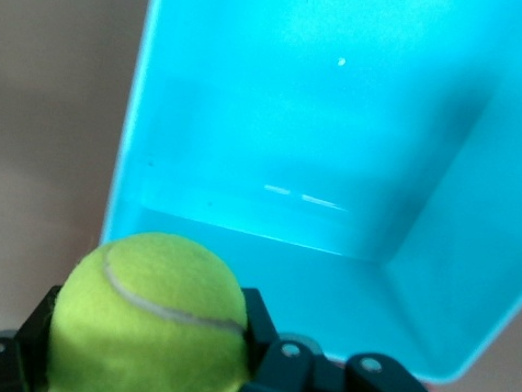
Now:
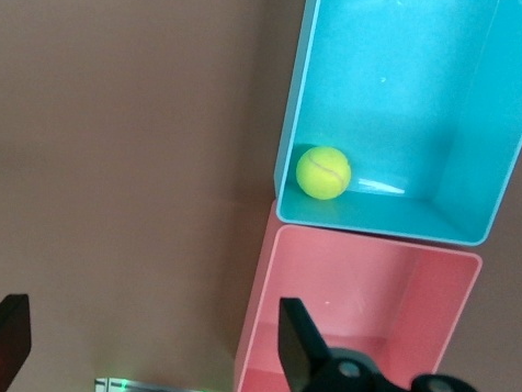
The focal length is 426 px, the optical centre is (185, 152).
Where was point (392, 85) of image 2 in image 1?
[355, 73]
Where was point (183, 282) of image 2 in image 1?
out of view
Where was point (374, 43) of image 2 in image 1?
out of view
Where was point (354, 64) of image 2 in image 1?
[294, 24]
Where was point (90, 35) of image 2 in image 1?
out of view
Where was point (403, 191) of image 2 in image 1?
[341, 246]
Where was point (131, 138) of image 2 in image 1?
out of view
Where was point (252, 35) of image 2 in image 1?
out of view
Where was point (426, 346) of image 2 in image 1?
out of view
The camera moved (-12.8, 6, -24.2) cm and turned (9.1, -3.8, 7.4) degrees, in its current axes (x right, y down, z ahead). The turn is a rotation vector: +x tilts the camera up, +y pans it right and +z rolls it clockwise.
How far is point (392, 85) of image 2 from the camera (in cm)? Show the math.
Same point in image 1: (355, 73)
Lens distortion: small
Without the rotation = (355, 73) rotated by (-9.1, 3.8, -7.4) degrees = (377, 117)
Shift in y = 117 - 85 = 32 px
Pixels from centre = 117 - 152 = -35 px
Depth = (focal length * move down - pixels from centre * move ahead) / shift = (426 * 6 - (-35) * (-24.2)) / 32 = (2556 - 847) / 32 = 1709 / 32 = 53.4 cm
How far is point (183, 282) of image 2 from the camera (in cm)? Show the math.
Same point in image 1: out of view, so can't triangulate
Depth by eye ≈ 63.1 cm
